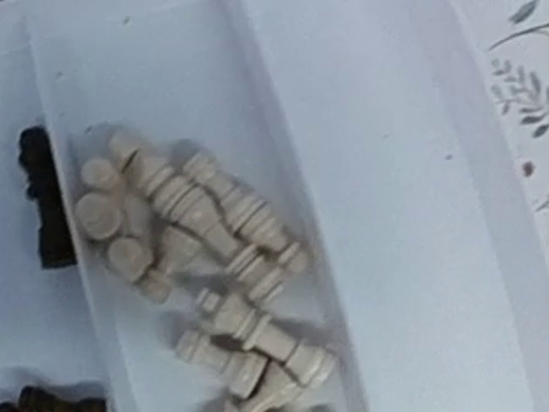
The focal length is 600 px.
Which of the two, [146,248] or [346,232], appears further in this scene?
[346,232]

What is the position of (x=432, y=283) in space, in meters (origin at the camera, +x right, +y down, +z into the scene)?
(0.064, 0.030, 0.233)

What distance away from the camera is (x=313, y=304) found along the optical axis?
0.726ft

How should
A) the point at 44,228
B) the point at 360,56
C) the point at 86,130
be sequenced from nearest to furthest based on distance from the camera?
the point at 44,228 < the point at 86,130 < the point at 360,56

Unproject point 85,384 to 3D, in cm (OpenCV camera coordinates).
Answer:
(-7.0, 6.7, 20.9)

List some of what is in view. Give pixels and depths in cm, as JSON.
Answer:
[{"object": "white tray", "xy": [392, 165], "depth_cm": 24.0}]

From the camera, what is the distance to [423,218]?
23.8 cm

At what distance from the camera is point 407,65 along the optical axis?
0.250m

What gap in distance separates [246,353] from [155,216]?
6.0cm

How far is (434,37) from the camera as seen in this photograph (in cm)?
24.1

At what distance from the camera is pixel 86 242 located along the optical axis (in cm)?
19.5

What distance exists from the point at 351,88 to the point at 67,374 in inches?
6.31

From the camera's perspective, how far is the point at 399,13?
25.5 cm

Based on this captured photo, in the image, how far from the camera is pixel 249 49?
228 mm

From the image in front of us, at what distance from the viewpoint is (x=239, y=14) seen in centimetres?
22.7

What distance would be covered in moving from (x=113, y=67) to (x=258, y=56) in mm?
61

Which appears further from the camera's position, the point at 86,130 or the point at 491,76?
the point at 491,76

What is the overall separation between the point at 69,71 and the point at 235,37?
0.070 m
